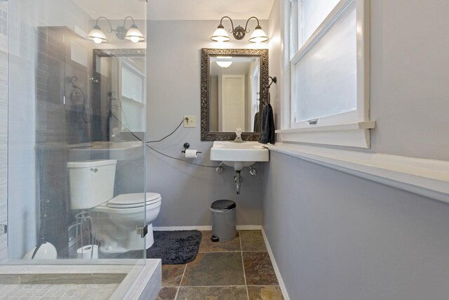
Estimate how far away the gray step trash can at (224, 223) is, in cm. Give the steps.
Endpoints: (222, 199), (223, 241)
True span ~ 39.4 cm
Apparent span = sqrt((223 - 222)**2 + (241 - 199)**2) = 42 px
Focal length ~ 200 px
Depth = focal length * true span / apparent span = 200 * 39.4 / 42 = 187.6 cm
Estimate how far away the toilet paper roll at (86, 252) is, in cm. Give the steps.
Endpoints: (76, 251), (98, 251)
True span ~ 15.5 cm
Apparent span = 98 - 76 = 22 px
Depth = focal length * true span / apparent span = 200 * 15.5 / 22 = 140.9 cm
